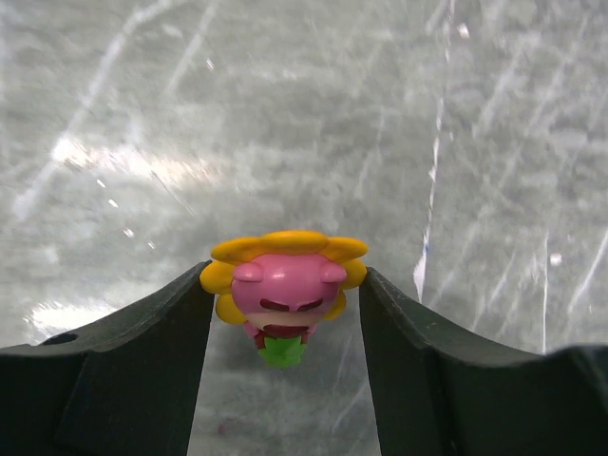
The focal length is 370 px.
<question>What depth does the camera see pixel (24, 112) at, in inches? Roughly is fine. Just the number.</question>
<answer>6</answer>
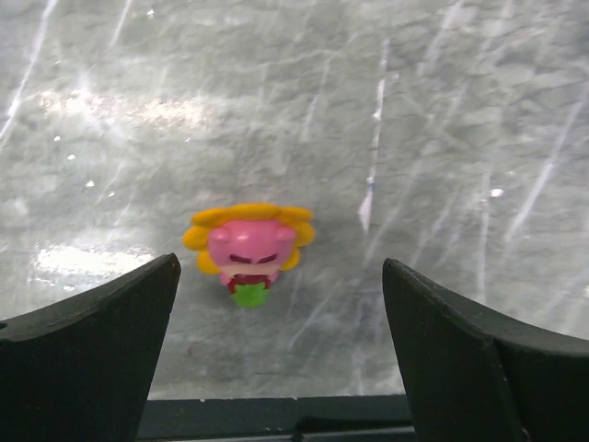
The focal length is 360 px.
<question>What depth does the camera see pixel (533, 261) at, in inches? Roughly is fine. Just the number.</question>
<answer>9</answer>
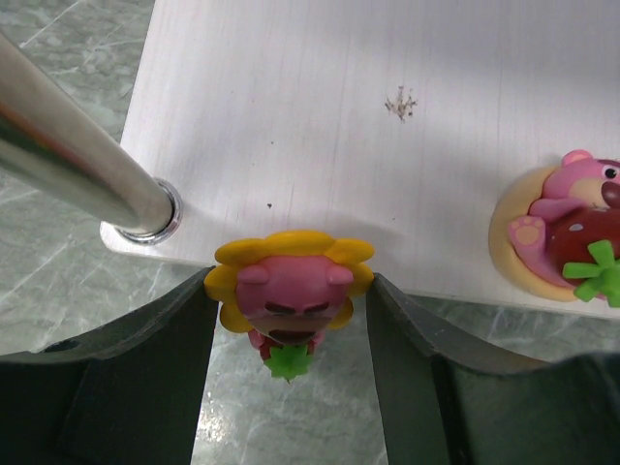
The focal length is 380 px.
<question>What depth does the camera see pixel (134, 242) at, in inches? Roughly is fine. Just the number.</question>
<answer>7</answer>
